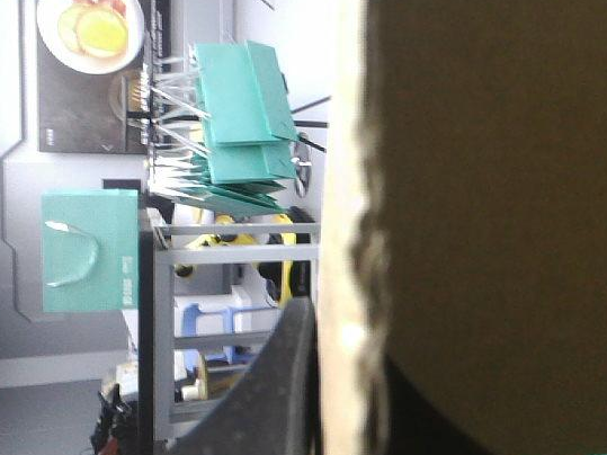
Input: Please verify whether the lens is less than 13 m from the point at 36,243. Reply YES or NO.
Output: YES.
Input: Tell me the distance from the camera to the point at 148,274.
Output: 1.75 m.
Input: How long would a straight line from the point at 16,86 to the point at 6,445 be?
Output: 2.89 m.
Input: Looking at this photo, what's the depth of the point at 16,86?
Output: 4.85 m.
